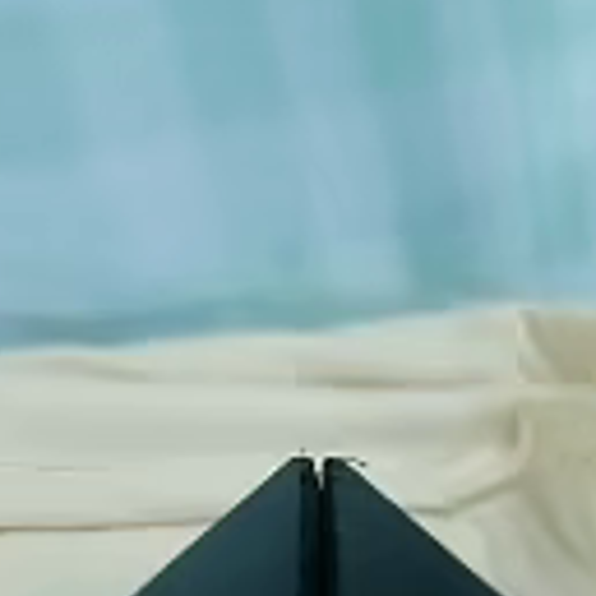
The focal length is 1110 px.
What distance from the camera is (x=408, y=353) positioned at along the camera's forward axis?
0.415m

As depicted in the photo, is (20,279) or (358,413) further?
(358,413)

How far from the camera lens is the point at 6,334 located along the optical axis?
0.311 metres

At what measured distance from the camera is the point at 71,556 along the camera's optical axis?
1.087ft

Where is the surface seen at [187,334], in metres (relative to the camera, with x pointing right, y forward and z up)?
(-0.035, 0.351, -0.012)

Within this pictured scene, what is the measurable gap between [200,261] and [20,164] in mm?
67

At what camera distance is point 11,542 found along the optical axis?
319 mm

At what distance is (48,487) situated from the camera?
1.064 ft

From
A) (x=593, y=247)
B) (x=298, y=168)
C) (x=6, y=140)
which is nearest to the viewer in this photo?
(x=6, y=140)

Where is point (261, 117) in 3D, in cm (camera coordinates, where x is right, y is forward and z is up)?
(-1.2, 36.0, 5.8)

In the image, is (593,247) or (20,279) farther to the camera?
(593,247)

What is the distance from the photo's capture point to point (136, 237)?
335 millimetres

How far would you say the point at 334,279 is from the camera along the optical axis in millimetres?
388

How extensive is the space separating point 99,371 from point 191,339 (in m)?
0.034

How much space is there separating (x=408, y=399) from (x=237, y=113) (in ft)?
0.426

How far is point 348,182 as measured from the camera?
38.8 cm

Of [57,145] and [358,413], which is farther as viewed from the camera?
[358,413]

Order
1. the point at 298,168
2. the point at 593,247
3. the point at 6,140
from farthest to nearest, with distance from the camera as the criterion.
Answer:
the point at 593,247
the point at 298,168
the point at 6,140

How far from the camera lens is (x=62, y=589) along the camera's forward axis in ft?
1.083

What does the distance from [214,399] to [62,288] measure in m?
0.067

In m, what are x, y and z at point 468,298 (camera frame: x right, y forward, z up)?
(0.067, 0.435, 0.000)

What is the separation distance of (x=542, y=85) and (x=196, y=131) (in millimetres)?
174

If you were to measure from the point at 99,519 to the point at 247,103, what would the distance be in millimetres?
137
